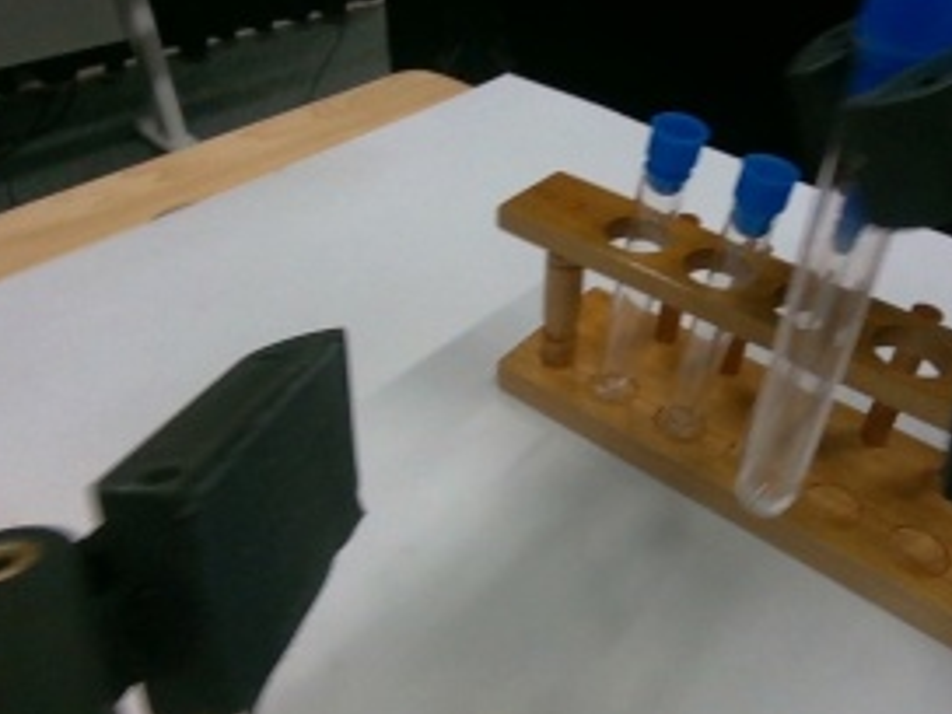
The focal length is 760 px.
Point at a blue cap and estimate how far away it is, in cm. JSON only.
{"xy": [768, 176], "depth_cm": 21.0}
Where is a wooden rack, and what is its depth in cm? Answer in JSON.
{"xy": [873, 526], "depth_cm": 25.3}
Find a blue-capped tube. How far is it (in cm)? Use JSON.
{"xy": [918, 19], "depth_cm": 11.0}
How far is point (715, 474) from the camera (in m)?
0.266
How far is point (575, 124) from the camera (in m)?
0.507
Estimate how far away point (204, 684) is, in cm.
6.6
